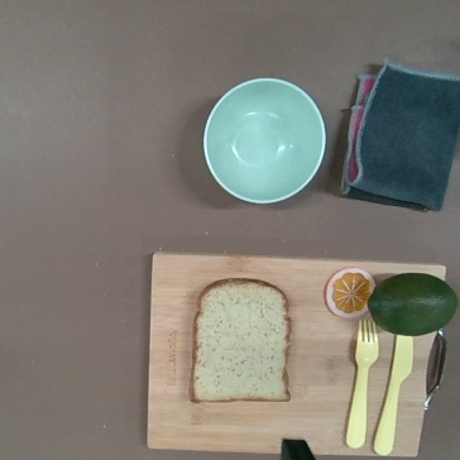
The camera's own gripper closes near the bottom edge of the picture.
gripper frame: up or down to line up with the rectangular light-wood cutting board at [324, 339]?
It's down.
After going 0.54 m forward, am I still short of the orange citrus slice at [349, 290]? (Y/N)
N
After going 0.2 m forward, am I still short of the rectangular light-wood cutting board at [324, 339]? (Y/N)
Y
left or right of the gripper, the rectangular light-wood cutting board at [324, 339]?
Hmm, right.
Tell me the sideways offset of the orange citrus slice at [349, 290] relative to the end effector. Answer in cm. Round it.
Estimate: 21 cm to the right.
